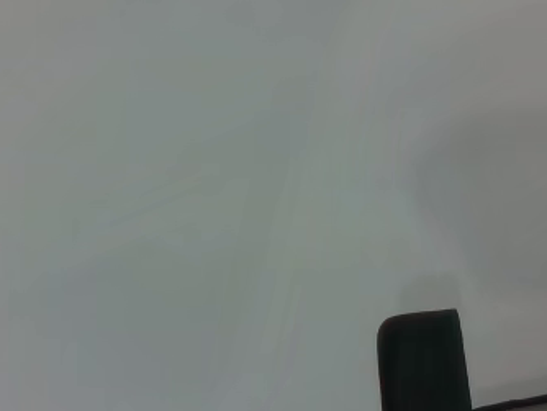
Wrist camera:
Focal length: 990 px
camera range to the spot at pixel [17, 125]: 427 millimeters
the spot at pixel [58, 97] depth value: 421 millimeters
the spot at pixel [282, 161] z distance from camera: 344 millimeters
distance camera to the spot at pixel [488, 77]: 312 millimeters
